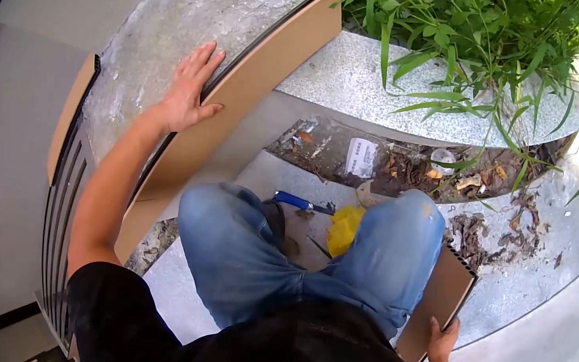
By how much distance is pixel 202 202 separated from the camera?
16.23 inches

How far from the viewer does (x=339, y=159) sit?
2.837 ft

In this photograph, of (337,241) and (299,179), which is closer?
(337,241)

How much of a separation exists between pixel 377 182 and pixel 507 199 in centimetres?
53.2

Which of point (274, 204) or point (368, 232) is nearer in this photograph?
point (368, 232)

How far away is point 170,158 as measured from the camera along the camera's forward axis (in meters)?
0.467

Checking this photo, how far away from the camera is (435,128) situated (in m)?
0.445

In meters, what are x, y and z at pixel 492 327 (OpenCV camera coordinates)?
(0.875, 0.667, 0.654)

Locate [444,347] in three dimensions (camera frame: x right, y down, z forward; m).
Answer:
(0.364, 0.416, 0.408)

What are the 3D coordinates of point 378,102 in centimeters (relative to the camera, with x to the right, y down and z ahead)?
(18.6, -16.8, 47.7)

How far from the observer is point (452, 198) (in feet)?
2.421

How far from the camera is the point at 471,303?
68.3 centimetres

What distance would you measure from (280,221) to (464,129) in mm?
631

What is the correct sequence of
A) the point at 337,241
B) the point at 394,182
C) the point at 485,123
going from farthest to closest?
1. the point at 394,182
2. the point at 337,241
3. the point at 485,123

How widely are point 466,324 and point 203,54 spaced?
4.099ft

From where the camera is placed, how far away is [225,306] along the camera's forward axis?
1.390ft

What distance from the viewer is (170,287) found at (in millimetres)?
1085

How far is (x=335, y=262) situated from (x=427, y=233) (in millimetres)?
234

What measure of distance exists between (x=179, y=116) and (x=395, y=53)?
0.466 meters

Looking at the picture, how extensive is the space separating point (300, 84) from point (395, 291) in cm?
50.2

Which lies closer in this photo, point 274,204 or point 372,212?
point 372,212

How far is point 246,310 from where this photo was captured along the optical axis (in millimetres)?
426

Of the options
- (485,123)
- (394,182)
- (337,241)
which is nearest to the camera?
(485,123)
